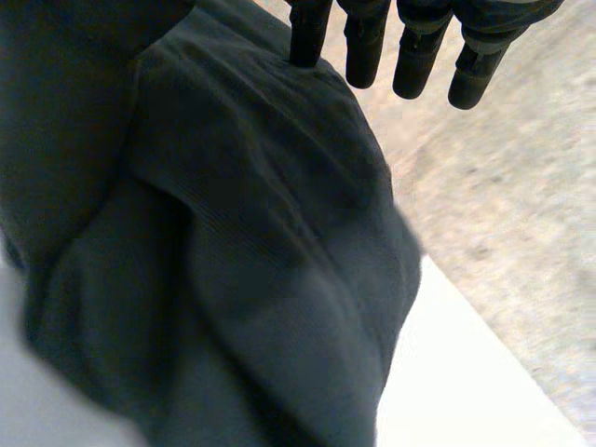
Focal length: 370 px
<question>What's the range from the camera to the point at (434, 77)? Tell me briefly.</question>
<answer>The camera is 647 mm from the point at (434, 77).</answer>
<question>If I'm looking through this camera, how far away is the point at (589, 251)? Tell me briefly.</question>
<answer>I'd say 538 mm.</answer>
<question>Is it more than 1100 mm from the camera to the point at (429, 93)? (Y/N)</question>
<answer>N</answer>
<question>Does the point at (343, 38) appear closer to the camera than the point at (557, 32) in this picture? (Y/N)</question>
<answer>N</answer>
<question>what depth is the point at (472, 248) at
Tell me briefly.</question>
<answer>About 612 mm.</answer>
<question>i need the depth for the point at (499, 127)
Tell me briefly.</question>
<answer>It's 597 mm away.</answer>
